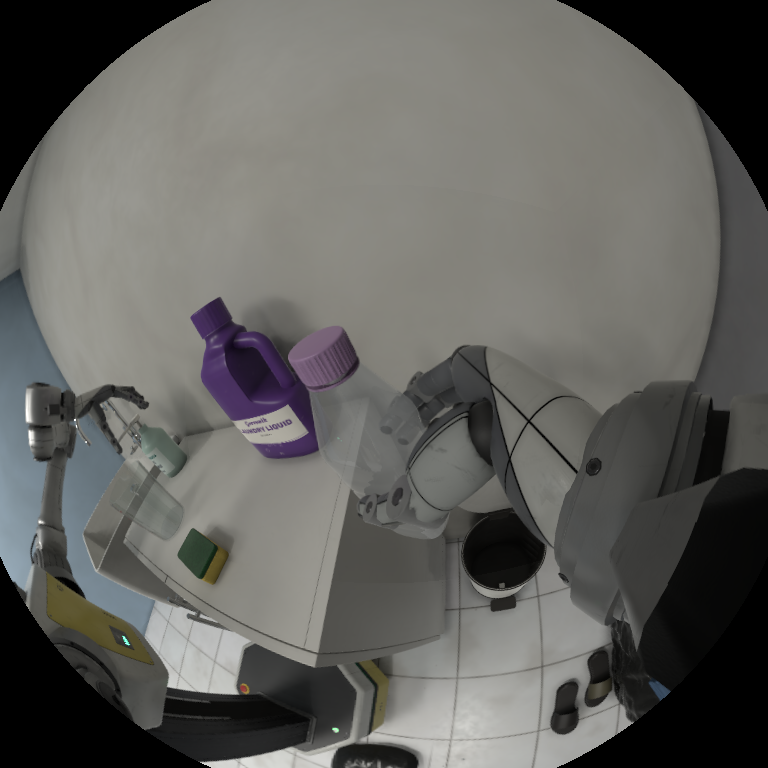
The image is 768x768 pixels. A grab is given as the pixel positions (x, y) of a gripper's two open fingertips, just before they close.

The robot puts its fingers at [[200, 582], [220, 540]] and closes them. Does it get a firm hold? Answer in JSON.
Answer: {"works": true}

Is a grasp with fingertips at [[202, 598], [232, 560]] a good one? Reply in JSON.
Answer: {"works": false, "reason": "slips"}

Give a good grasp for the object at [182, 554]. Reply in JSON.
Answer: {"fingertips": [[202, 584], [218, 538]]}

